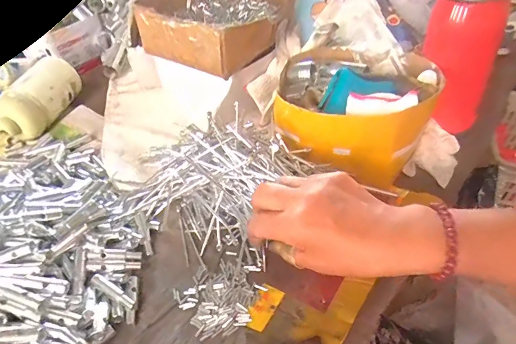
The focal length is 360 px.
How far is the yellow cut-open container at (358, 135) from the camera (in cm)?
44.2
